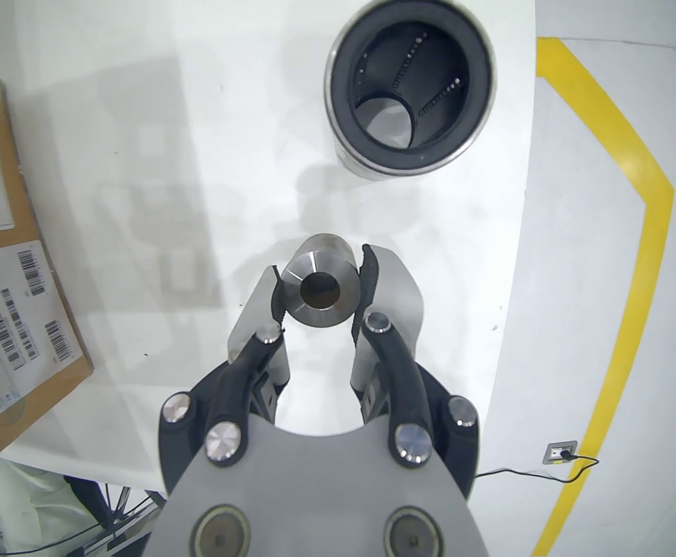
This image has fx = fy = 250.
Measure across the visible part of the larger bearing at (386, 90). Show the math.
True size ≈ 5.0 cm
Opposite edges: (324, 90), (495, 90)
Size in the image = 495 - 324 = 171 px
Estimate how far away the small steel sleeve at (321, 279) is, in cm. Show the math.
True size ≈ 3.3 cm
Opposite edges: (282, 282), (358, 278)
Size in the image = sqrt((358 - 282)^2 + (282 - 278)^2) = 76 px
Distance from the camera = focal length * true size / size in the image = 250 * 3.3 / 76 = 10.9 cm
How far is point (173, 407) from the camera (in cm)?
7.0
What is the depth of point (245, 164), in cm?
14.8
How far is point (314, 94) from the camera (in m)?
0.132
